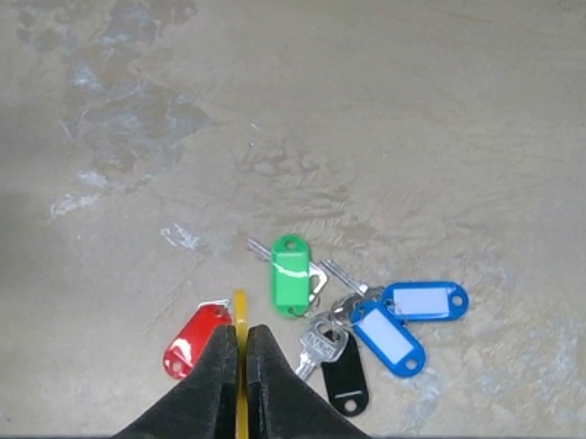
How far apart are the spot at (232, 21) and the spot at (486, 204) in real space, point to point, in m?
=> 0.202 m
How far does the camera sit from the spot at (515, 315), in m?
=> 0.323 m
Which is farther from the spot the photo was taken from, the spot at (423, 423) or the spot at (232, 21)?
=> the spot at (232, 21)
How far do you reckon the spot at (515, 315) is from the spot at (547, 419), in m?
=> 0.057 m
